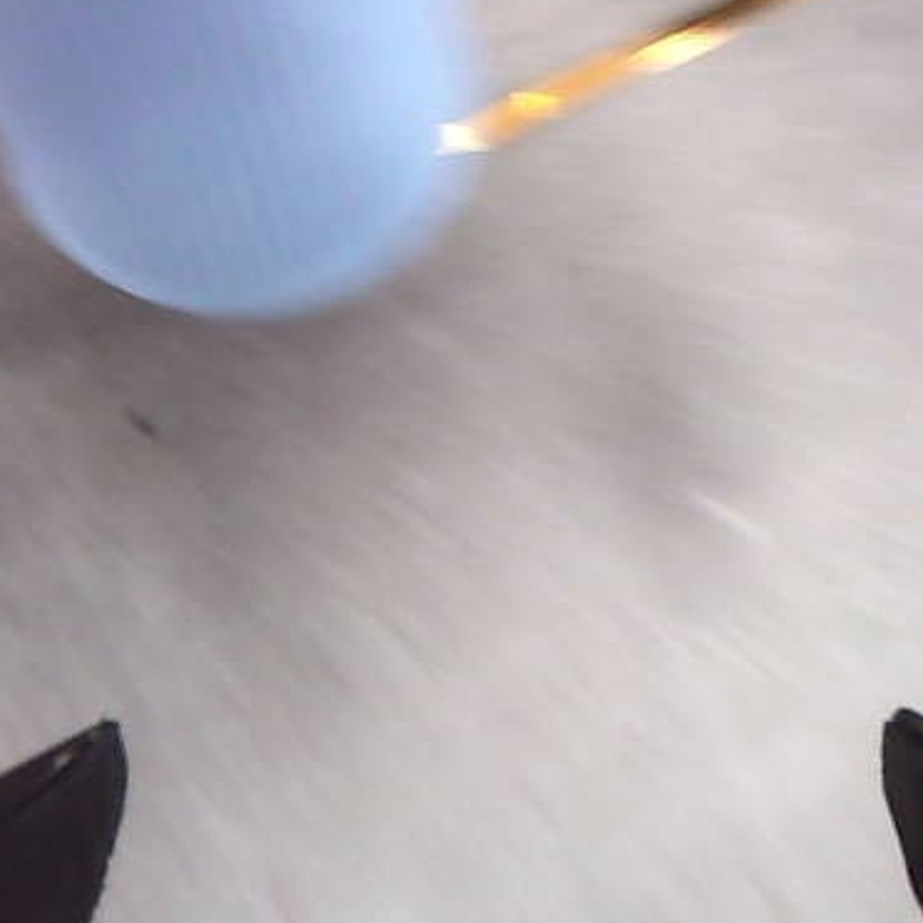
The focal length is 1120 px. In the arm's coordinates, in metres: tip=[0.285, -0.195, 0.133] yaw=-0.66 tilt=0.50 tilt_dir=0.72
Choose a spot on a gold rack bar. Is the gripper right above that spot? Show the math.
Gold rack bar: at (663, 55)
Where the gripper would land: (454, 715)
Gap right in the image: about 0.050 m
Gap up in the image: about 0.155 m
Image right, in the arm's axes = (cos(yaw), sin(yaw)) = (cos(-0.66), sin(-0.66)) = (0.790, -0.613)
Image up, in the arm's axes = (-sin(yaw), cos(yaw)) = (0.613, 0.790)
Move = gap right * image right + gap up * image up = 0.050 * (0.790, -0.613) + 0.155 * (0.613, 0.790) = (0.135, 0.092) m
New position = tip + move = (0.285, -0.195) + (0.135, 0.092) = (0.420, -0.103) m
Distance to move = sqrt(0.135^2 + 0.092^2) = 0.163 m
Lined up (within 0.02 m)? 0.163 >= 0.02, so no
